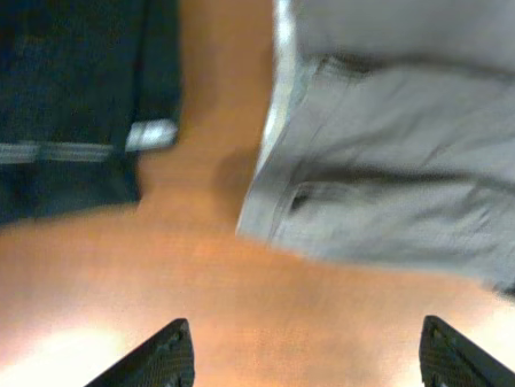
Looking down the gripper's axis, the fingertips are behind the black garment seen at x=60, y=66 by 31.7 cm.
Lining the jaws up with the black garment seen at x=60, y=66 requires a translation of 24.7 cm to the left and 3.5 cm up.
